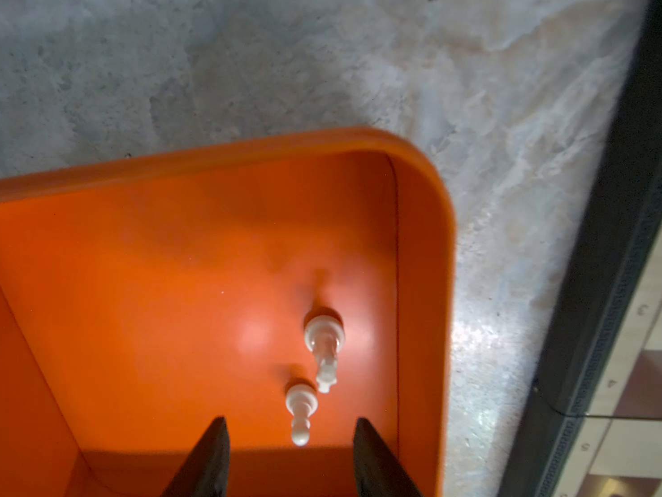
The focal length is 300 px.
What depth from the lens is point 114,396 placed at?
146 millimetres

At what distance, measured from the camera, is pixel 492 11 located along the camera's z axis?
4.20 inches

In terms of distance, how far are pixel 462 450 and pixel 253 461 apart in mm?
113

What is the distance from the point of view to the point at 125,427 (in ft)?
0.502

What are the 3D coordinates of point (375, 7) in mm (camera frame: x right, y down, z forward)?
(14, -73, 104)

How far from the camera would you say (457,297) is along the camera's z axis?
139 millimetres

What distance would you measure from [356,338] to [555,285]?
84 mm

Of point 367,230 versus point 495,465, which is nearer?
point 367,230

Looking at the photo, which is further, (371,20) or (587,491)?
(587,491)

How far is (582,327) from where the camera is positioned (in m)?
0.129

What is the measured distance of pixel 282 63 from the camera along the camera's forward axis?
0.107 meters

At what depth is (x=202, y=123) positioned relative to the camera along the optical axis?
11.1 cm

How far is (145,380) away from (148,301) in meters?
0.045

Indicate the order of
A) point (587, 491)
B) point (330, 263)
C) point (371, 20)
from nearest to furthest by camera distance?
1. point (371, 20)
2. point (330, 263)
3. point (587, 491)

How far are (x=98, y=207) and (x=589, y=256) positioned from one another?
7.65 inches

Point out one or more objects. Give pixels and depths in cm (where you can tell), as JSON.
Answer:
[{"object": "smooth orange tray", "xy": [192, 162]}, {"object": "small white pawn", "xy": [300, 413], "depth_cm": 13.7}]

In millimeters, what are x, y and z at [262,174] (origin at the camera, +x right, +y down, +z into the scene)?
(-27, -26, 115)

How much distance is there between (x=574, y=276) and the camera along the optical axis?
0.134 meters
